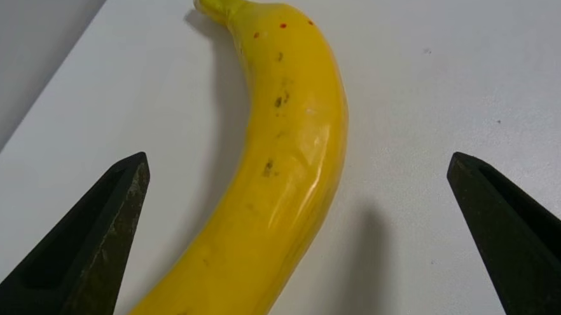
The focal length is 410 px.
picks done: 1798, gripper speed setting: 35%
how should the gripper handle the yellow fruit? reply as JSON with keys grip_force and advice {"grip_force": "low", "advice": "Close gently around the middle and avoid squeezing hard, since it may bruise if it's real."}
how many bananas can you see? There is one banana.
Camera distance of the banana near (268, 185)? Estimated at 122 mm.
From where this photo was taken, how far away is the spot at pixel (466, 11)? Close to 193 mm.
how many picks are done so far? 1798 picks
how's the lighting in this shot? Dim and soft, with blurry shadows
